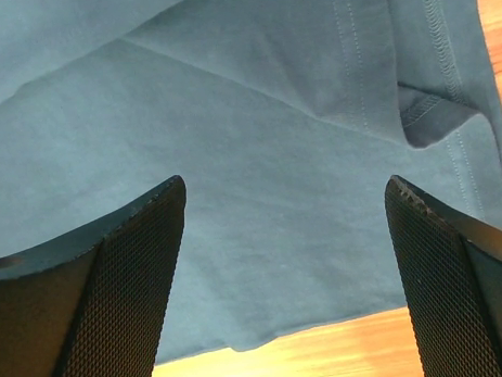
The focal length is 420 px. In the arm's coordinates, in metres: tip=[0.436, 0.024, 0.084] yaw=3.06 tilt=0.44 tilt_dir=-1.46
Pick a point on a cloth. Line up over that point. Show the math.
Cloth: at (264, 36)
Spot straight below the gripper: (298, 118)
Offset right in the picture ≈ -0.015 m
Offset up in the picture ≈ 0.040 m
Picture right, in the arm's axes = (cos(yaw), sin(yaw)) = (cos(3.06), sin(3.06)) = (-0.997, 0.082)
Picture up, in the arm's axes = (-sin(yaw), cos(yaw)) = (-0.082, -0.997)
Move = offset right · picture right + offset up · picture up = -0.015 · (-0.997, 0.082) + 0.040 · (-0.082, -0.997) = (0.012, -0.041) m
New position = tip + move = (0.436, 0.024) + (0.012, -0.041) = (0.448, -0.017) m
Distance to move = √(0.012² + (-0.041)²) = 0.043 m
Lined up before moving (within 0.02 m)? 0.043 ≥ 0.02, so no
